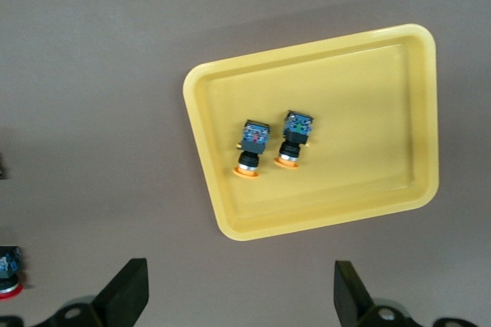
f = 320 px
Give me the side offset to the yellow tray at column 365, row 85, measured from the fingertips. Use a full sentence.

Laterally, the yellow tray at column 365, row 85 lies away from the gripper tips by 15.7 centimeters right.

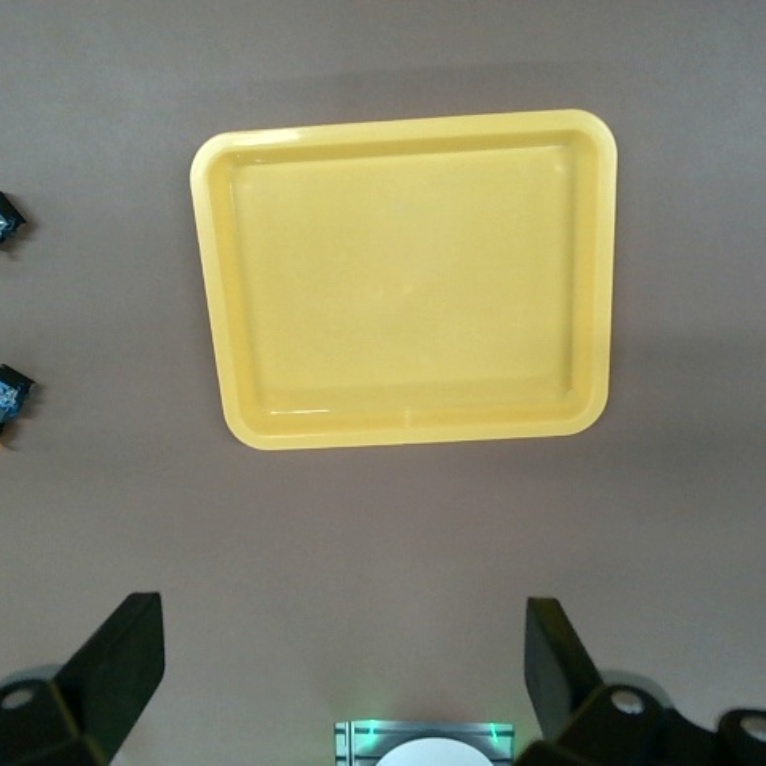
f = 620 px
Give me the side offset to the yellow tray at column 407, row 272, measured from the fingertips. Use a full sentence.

Laterally, the yellow tray at column 407, row 272 lies away from the gripper tips by 2.8 centimeters right.

